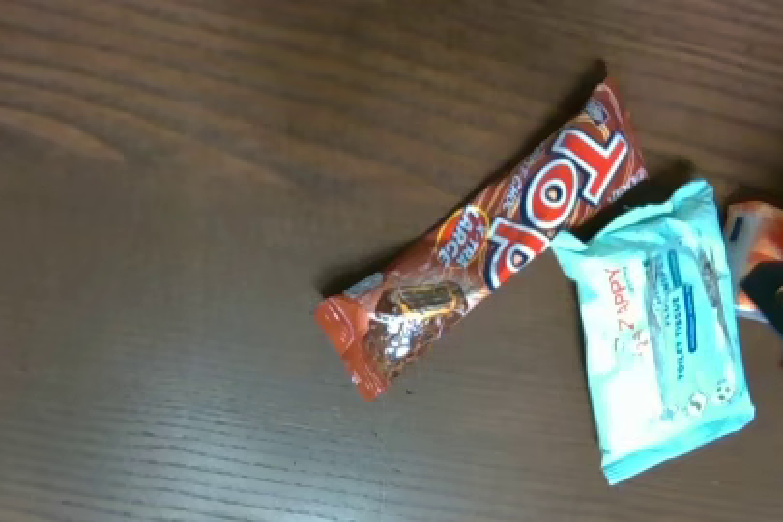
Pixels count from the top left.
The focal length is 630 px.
Query: How wide is the teal packet @ (648,271), so I know how far to open the claw in millimeters? Tell me briefly.
Result: Somewhere near 69 millimeters.
Query: What's the real length of the teal packet @ (648,271), longest dimension in millimeters? Tell me briefly.
Result: Best guess, 119 millimeters.
